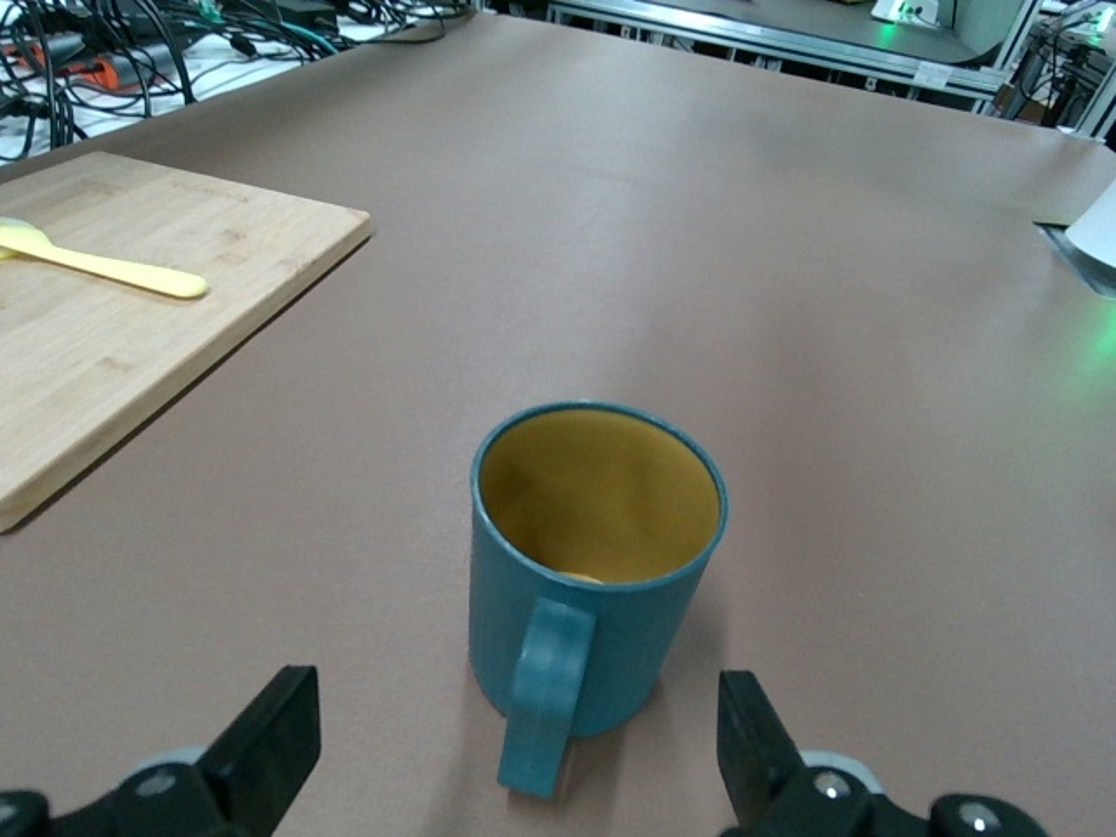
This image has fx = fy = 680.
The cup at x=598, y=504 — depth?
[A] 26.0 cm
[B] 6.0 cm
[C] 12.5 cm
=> A
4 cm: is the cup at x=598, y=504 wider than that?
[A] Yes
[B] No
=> A
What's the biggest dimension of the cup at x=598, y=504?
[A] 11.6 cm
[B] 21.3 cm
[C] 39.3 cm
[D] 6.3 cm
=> A
